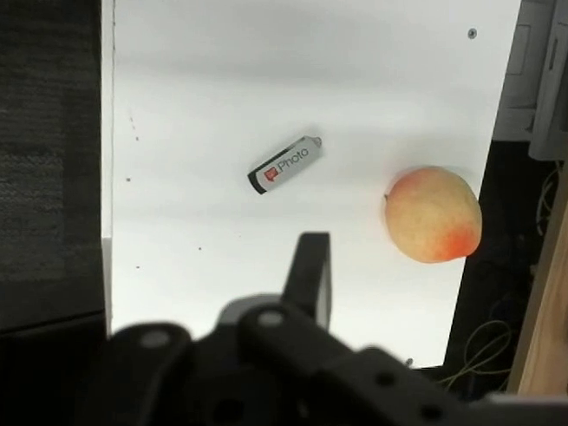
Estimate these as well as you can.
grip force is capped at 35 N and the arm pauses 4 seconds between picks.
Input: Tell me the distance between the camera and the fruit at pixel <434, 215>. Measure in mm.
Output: approx. 456 millimetres
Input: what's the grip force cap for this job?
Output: the grip force is capped at 35 N.
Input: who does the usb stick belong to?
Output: i can't tell who owns it from a photo.
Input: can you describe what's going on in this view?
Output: a white board or tabletop fills most of the view, with a grey and black usb stick near the middle and a yellowish peach-like fruit with red patches by the right edge. part of a dark gripper shows at the bottom. there's dark flooring on the left and some cables and a wooden edge on the right.
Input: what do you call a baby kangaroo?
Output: a baby kangaroo is called a joey.
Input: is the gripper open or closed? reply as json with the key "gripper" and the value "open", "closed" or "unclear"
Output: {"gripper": "unclear"}
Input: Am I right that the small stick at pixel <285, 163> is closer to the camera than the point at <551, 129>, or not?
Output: yes
